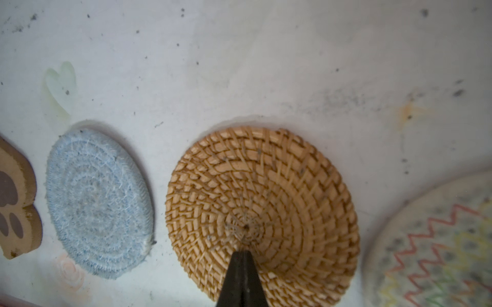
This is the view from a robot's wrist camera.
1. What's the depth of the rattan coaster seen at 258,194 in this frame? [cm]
8.8 centimetres
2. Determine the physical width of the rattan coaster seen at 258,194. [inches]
4.1 inches
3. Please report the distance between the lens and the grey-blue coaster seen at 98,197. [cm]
12.6 centimetres
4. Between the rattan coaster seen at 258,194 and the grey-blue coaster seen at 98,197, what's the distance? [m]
0.119 metres
